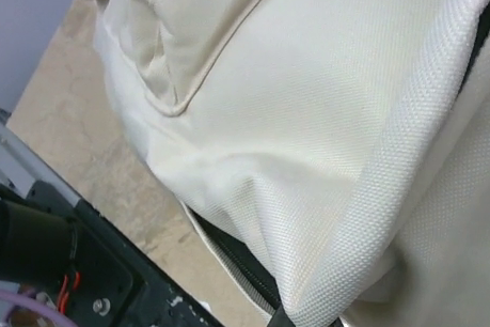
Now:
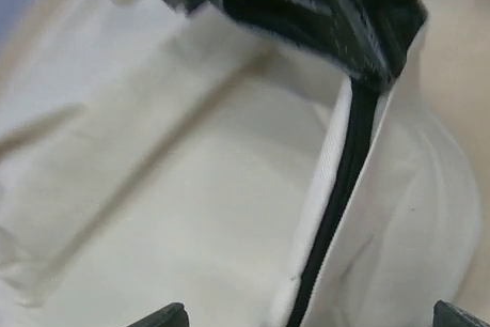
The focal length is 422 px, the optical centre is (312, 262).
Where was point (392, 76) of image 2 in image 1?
out of view
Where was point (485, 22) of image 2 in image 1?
out of view
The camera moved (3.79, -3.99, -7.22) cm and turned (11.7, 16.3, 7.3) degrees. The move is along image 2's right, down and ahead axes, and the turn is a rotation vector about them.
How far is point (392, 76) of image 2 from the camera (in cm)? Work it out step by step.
Same point in image 1: out of view, so can't triangulate
Depth ≈ 17.2 cm
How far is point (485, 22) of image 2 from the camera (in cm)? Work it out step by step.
Same point in image 1: out of view, so can't triangulate
Depth ≈ 35.9 cm
